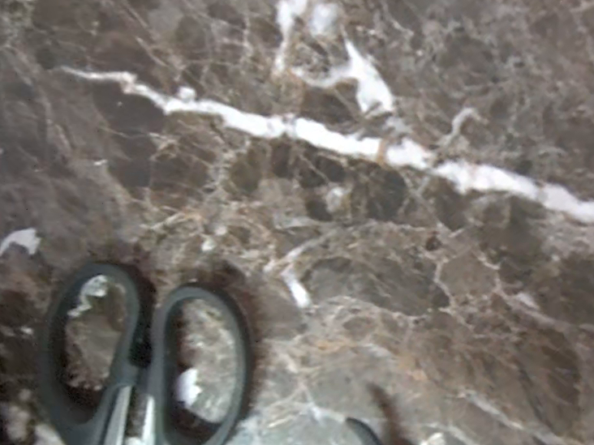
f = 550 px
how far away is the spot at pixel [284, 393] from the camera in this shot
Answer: 15.4 cm
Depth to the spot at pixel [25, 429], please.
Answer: 17.6 cm
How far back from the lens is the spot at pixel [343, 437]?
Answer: 14.8 cm
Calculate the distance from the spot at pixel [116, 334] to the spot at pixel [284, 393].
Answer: 5.0 cm
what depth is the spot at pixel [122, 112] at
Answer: 16.9 cm
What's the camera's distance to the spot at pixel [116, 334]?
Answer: 16.9 cm
